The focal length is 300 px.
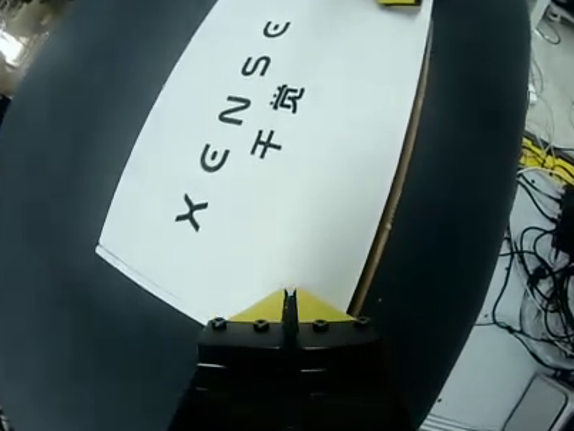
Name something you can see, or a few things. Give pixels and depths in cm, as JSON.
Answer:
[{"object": "box", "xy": [272, 134], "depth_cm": 15.4}]

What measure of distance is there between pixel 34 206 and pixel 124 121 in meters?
0.168

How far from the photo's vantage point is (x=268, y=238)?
0.472ft

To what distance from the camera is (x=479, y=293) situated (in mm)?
137

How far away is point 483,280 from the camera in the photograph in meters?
0.138

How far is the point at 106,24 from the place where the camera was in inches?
11.13

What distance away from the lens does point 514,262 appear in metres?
0.670

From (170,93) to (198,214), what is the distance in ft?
0.386

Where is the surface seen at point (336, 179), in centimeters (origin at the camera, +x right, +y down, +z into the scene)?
(2.4, -1.7, 14.0)

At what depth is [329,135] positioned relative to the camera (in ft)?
0.475

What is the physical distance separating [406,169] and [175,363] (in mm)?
193

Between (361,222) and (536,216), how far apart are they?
884 millimetres

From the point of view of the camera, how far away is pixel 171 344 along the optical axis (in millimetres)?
182

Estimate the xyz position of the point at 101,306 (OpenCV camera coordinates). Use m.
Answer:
(-0.150, 0.078, 0.204)

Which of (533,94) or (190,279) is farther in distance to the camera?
(533,94)

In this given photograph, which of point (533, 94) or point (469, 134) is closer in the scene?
point (469, 134)

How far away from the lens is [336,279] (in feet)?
0.440

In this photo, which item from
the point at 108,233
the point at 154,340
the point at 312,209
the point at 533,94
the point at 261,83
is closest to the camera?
the point at 312,209
